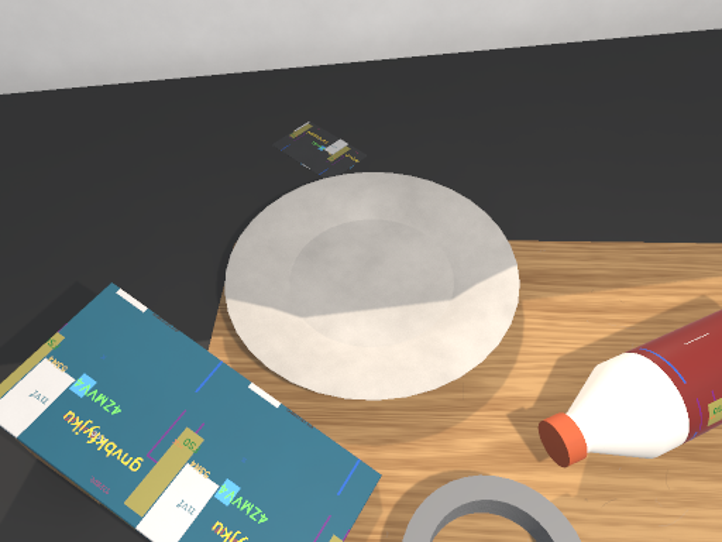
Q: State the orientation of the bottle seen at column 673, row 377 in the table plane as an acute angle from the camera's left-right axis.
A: ~24 deg.
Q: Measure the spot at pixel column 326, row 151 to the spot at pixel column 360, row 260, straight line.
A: ~15.5 cm.
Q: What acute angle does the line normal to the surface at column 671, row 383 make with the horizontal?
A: ~79 deg.
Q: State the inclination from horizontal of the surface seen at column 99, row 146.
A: ~0 deg.
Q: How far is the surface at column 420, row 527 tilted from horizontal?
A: ~0 deg.
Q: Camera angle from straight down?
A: ~40 deg.
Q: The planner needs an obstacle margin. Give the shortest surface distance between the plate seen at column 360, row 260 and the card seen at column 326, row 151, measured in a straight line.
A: ~2.1 cm.
